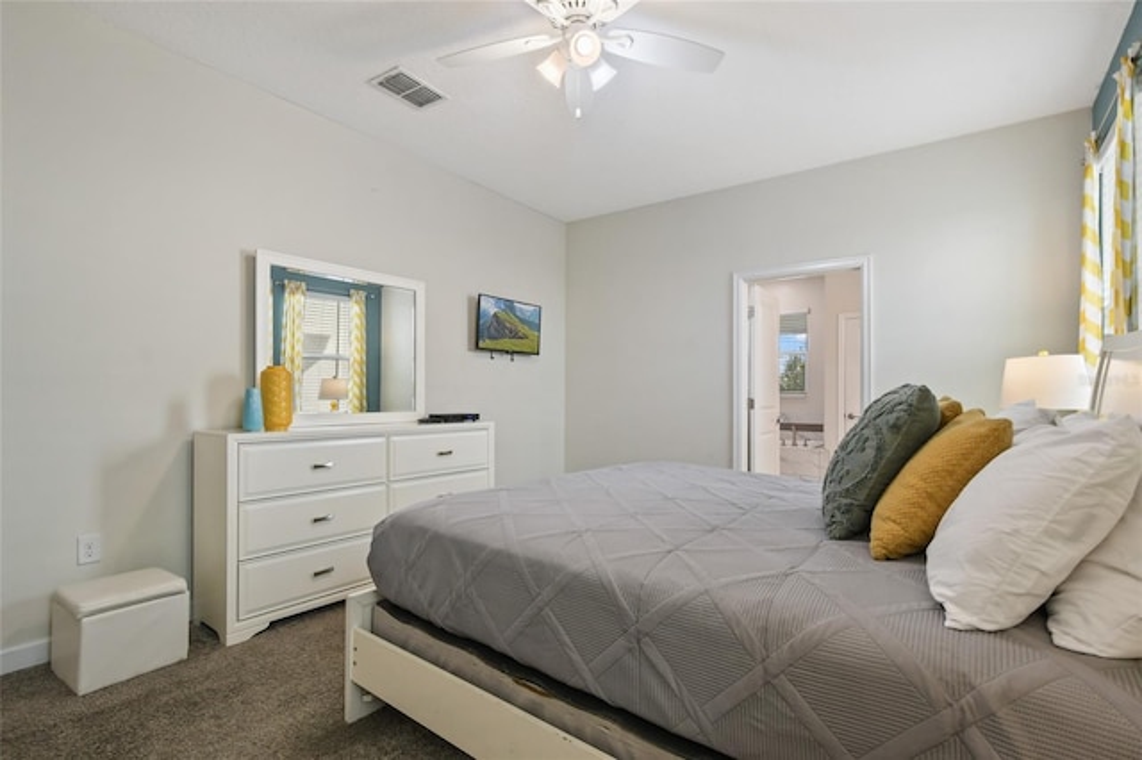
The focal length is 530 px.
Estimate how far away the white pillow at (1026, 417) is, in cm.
165.6
